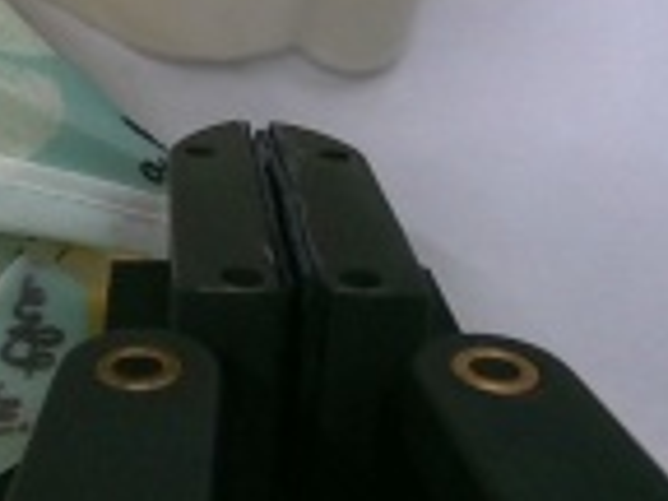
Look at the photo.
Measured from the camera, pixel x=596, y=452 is 6.6cm away.
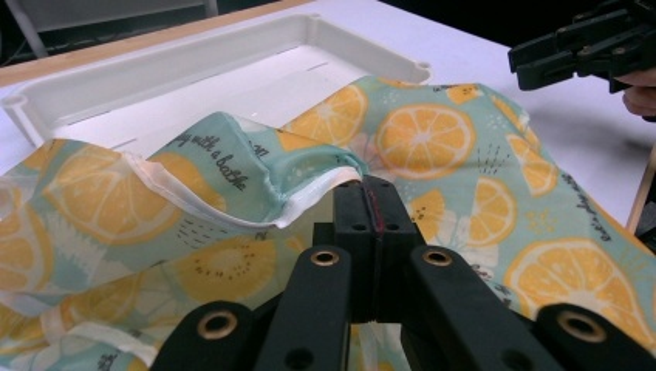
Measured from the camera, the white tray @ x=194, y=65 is 35.3cm away.
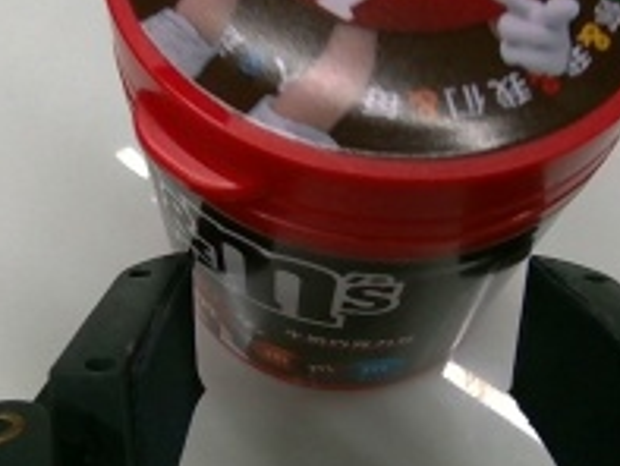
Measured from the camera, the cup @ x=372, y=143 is 7.1cm away.
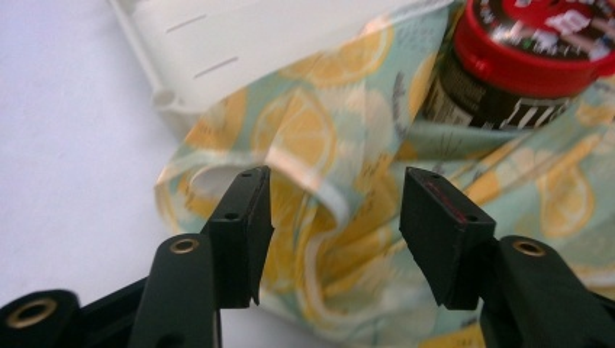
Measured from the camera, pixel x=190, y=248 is 6.5cm away.
